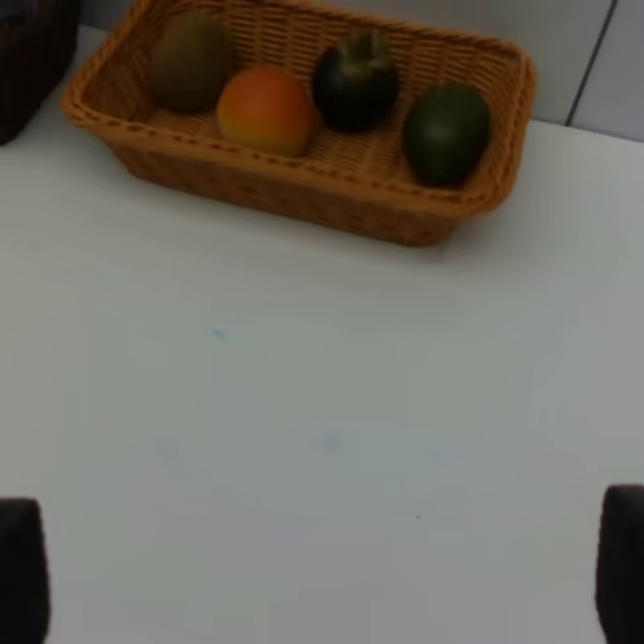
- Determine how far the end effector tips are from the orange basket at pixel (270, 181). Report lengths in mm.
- about 417 millimetres
